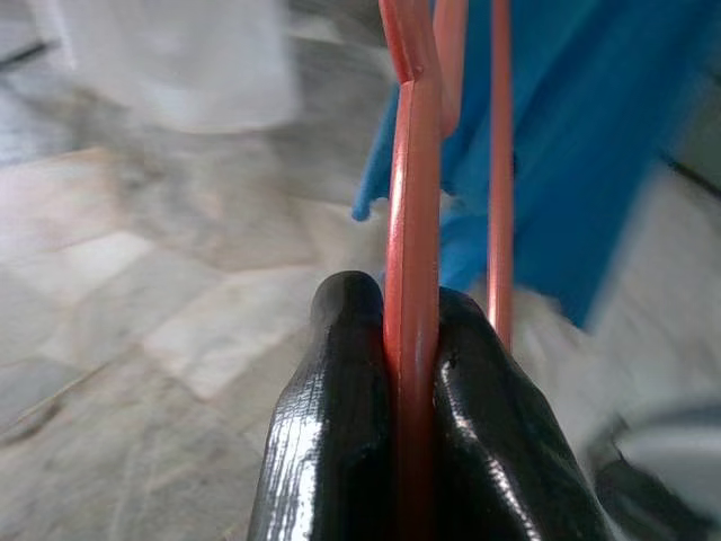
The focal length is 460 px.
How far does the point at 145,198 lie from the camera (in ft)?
2.78

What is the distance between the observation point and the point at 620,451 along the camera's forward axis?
1.161 feet

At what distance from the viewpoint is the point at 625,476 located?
345mm

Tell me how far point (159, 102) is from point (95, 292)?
42.6 cm

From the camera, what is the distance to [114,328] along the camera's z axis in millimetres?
747

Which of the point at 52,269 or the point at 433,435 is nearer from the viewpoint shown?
the point at 433,435

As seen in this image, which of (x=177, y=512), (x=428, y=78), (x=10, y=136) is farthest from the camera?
(x=10, y=136)

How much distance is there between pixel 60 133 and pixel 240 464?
734 millimetres

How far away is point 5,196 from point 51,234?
0.411ft

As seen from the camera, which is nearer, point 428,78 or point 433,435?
point 433,435

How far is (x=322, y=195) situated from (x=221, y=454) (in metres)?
0.48

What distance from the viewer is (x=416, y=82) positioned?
8.5 cm

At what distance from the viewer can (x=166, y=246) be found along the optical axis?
2.664 ft

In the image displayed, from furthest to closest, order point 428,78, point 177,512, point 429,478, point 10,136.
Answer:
point 10,136 > point 177,512 > point 428,78 > point 429,478

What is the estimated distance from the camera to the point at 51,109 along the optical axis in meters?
0.92

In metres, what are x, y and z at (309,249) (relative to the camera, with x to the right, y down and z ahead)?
(-0.100, -0.035, 0.828)

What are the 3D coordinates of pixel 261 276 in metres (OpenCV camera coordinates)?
(-0.180, 0.014, 0.800)

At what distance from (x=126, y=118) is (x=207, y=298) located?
0.44m

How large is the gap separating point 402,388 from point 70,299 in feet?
2.83

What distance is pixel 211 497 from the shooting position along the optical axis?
0.63 metres

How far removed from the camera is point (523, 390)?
61 mm

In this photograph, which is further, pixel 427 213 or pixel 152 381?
pixel 152 381

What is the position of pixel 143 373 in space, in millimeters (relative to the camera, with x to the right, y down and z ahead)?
(-346, 164, 710)
